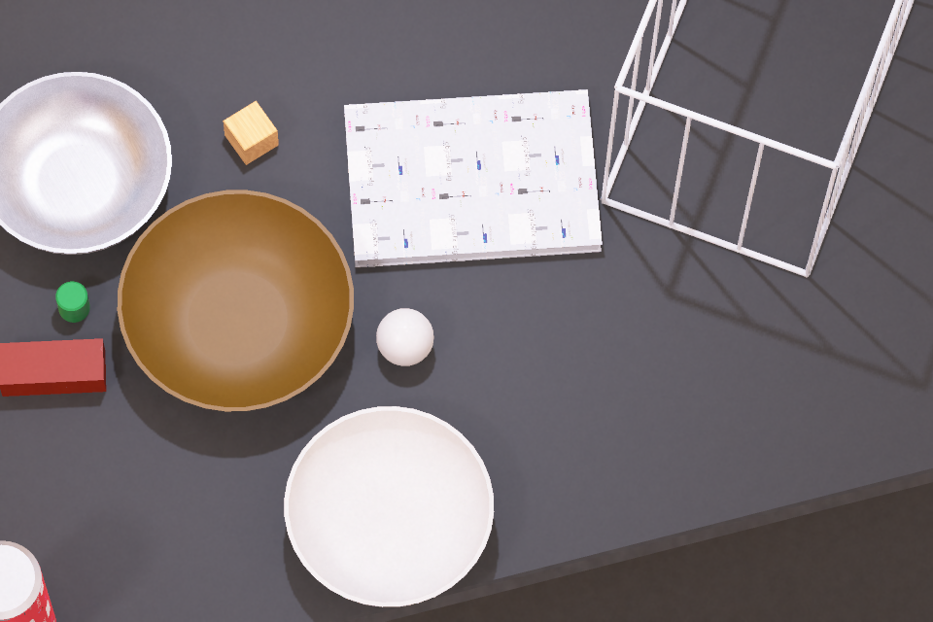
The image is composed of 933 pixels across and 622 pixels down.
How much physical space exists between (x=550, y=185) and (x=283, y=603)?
0.35m

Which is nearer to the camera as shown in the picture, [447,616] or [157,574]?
[157,574]

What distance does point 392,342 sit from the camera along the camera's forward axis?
2.68 metres

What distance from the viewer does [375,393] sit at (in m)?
2.71

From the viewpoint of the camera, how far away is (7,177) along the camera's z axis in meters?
2.75

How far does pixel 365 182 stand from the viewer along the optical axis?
274.8 cm

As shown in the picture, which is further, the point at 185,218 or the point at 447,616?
the point at 447,616

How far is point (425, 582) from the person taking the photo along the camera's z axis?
2648 mm

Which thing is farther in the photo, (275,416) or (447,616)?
(447,616)

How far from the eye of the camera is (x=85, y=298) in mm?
2702

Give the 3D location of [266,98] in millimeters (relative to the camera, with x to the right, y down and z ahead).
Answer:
(-142, -151, 2784)

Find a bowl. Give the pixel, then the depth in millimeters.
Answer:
(80, 162), 2761 millimeters

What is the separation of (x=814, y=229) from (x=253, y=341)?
1.325 ft

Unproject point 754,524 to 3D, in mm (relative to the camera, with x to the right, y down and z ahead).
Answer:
(199, 147, 2700)

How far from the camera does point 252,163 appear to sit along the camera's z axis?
2.77 meters

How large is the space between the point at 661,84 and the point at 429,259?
0.21 metres

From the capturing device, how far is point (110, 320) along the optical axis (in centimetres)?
272.4

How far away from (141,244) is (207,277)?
5.8 centimetres
